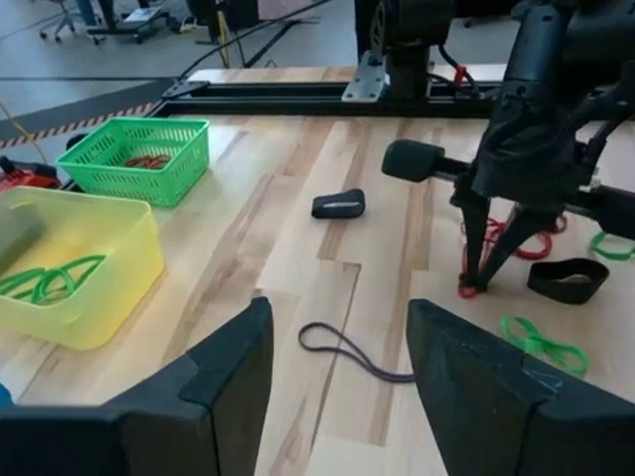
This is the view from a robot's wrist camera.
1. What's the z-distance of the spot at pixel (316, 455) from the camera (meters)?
About 0.263 meters
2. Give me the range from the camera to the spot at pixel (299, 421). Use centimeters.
About 28.1 centimeters
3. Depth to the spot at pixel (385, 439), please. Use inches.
About 10.5 inches
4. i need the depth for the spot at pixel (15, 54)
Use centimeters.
About 411.5 centimeters
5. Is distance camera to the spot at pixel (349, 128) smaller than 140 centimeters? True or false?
True
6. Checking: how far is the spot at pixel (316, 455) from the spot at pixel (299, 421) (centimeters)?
About 2.5 centimeters
